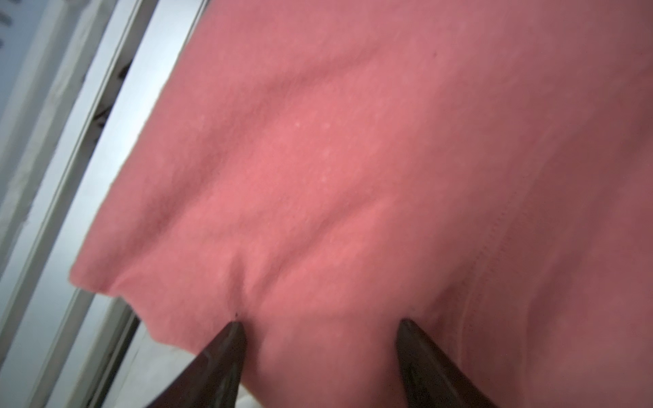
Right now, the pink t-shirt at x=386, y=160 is seventy-one millimetres from the gripper tips.
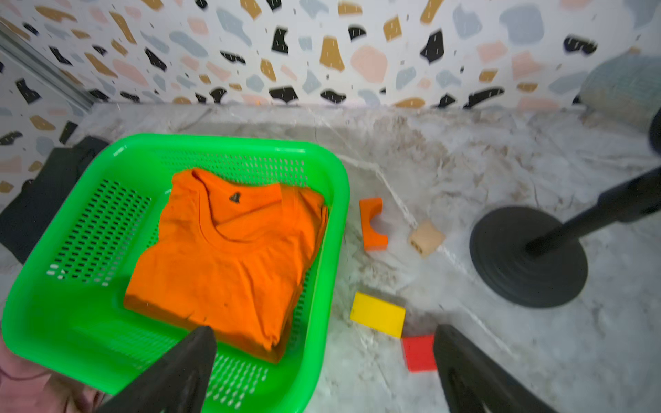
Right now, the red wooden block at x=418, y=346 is one hundred eighty-eight millimetres from the gripper tips.
